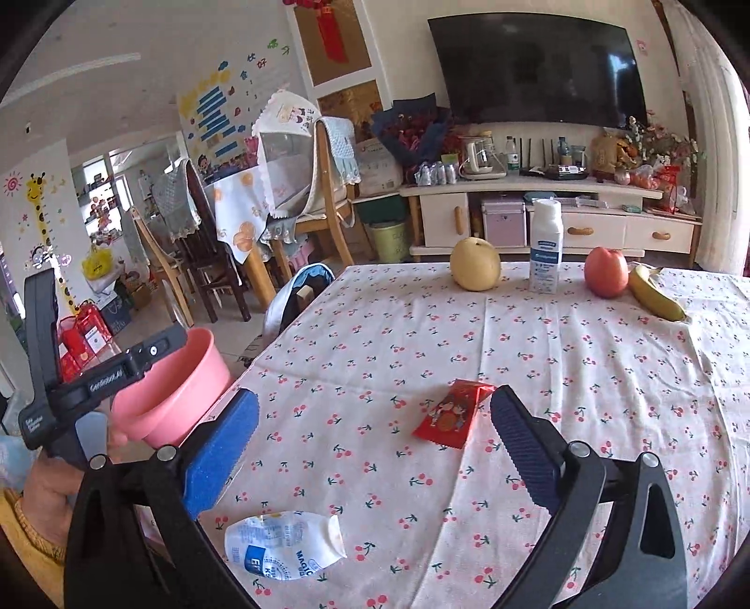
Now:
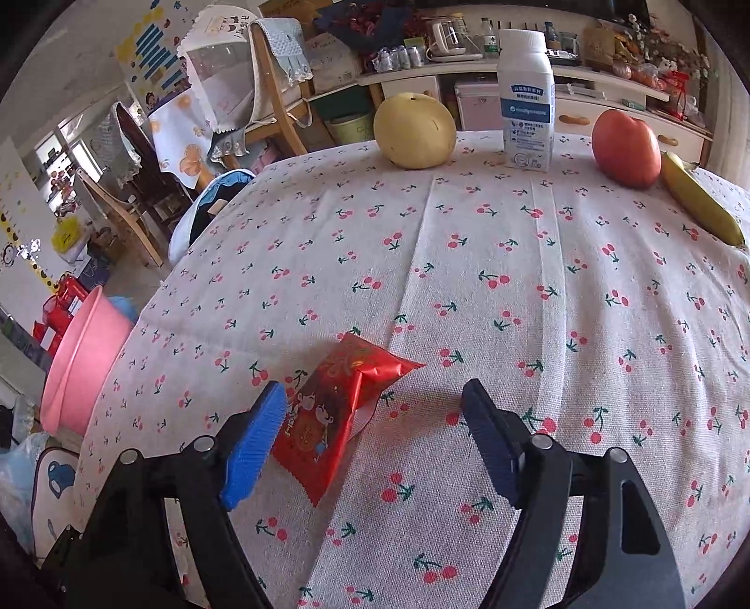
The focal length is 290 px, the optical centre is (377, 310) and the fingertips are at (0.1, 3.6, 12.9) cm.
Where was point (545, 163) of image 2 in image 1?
[553, 289]
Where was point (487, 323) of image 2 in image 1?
[523, 375]
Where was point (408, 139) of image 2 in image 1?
[472, 271]
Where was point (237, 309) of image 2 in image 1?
[369, 367]
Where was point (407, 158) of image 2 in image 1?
[470, 283]
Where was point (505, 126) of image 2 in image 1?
[531, 264]
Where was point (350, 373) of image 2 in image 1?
[474, 388]
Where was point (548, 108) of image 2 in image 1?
[558, 254]
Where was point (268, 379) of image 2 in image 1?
[407, 404]
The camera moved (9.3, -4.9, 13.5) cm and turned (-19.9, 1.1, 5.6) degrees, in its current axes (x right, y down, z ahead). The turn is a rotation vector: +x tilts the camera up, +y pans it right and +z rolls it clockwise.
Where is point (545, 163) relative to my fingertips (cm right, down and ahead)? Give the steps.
In image 1: (553, 289)
Lens distortion: too large to triangulate
Estimated depth ~ 20.5 cm
Right of the camera ~ 15.3 cm
Down from the camera ~ -13.3 cm
Offset = (right, down, depth) - fingertips = (15.3, -13.3, 20.5) - (0.1, 3.6, 12.9) = (15.2, -16.9, 7.6) cm
Between the fingers? no
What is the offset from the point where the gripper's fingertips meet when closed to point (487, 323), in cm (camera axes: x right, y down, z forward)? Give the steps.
In image 1: (523, 375)
Lens distortion: too large to triangulate
Estimated depth ~ 14.2 cm
Right of the camera ~ 5.7 cm
Down from the camera ~ 0.7 cm
Offset = (right, down, depth) - fingertips = (5.7, 0.7, 14.2) - (0.1, 3.6, 12.9) = (5.6, -2.9, 1.3) cm
Between the fingers? no
